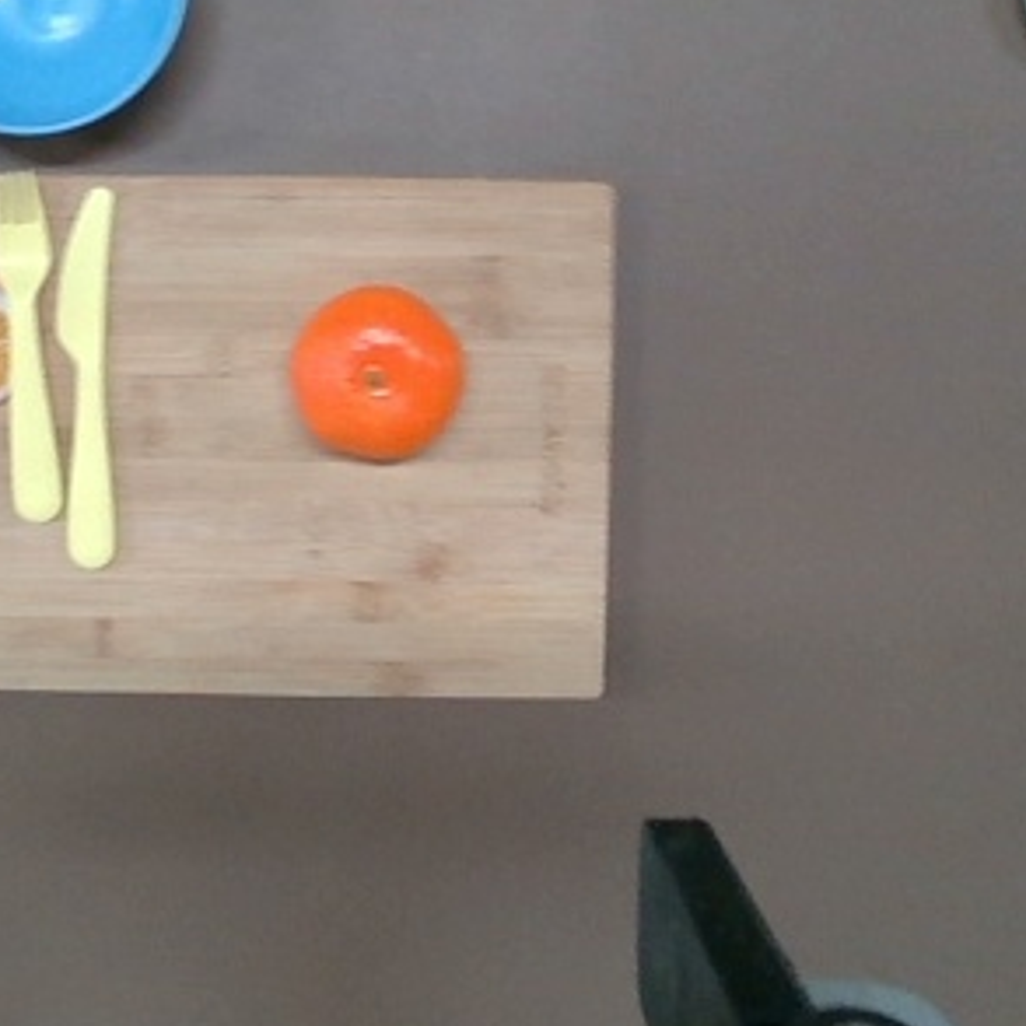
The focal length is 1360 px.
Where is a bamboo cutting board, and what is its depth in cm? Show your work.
Position in the image: (250, 565)
Edges: (250, 695), (258, 177)
Size in the image = √((258 − 250)² + (695 − 177)²) = 518 px
Physical size ≈ 23.8 cm
Depth = focal length × physical size / size in the image = 1360 × 23.8 / 518 = 62.5 cm
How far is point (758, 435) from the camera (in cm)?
63.2
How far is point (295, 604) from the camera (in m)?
0.624
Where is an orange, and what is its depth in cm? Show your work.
Position in the image: (379, 372)
Edges: (288, 372), (463, 372)
Size in the image = 463 − 288 = 175 px
Physical size ≈ 7.4 cm
Depth = focal length × physical size / size in the image = 1360 × 7.4 / 175 = 57.5 cm
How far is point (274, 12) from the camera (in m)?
0.627
